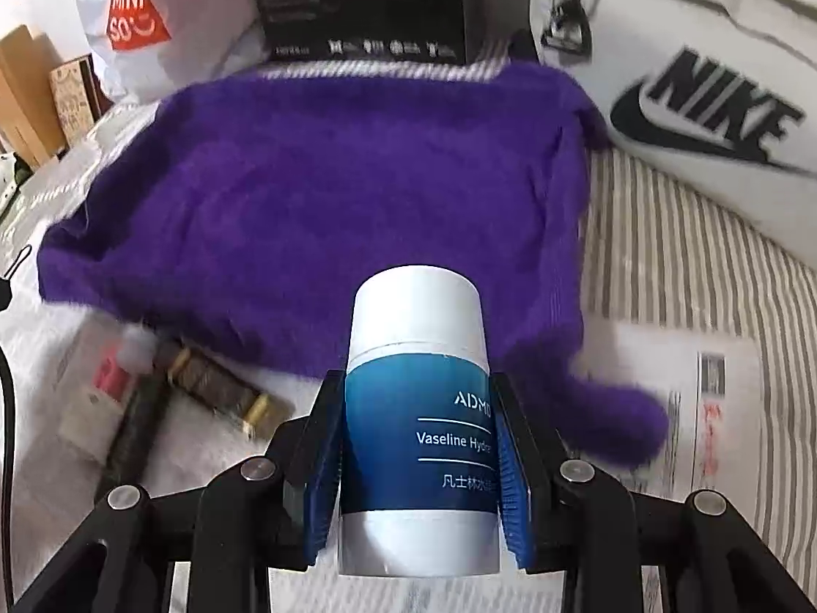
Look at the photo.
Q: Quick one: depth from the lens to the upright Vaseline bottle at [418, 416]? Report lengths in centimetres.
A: ~9.0 centimetres.
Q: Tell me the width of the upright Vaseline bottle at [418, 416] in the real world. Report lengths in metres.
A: ~0.033 metres.
